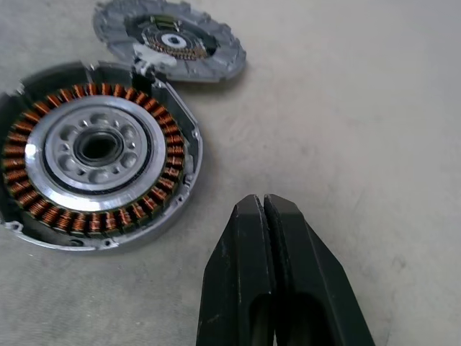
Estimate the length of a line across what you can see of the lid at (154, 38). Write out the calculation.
True size: about 9.2 cm
Endpoints: (96, 32), (242, 48)
Size in the image = sqrt((242 - 96)^2 + (48 - 32)^2) = 147 px
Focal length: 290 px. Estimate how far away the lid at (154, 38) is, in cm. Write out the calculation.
Depth = focal length * true size / size in the image = 290 * 9.2 / 147 = 18.1 cm
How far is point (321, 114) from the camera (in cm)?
19.9
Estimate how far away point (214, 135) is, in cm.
17.1
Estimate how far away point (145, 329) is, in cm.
12.0
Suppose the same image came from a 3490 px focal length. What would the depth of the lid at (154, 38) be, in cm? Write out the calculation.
Depth = focal length * true size / size in the image = 3490 * 9.2 / 147 = 218.4 cm
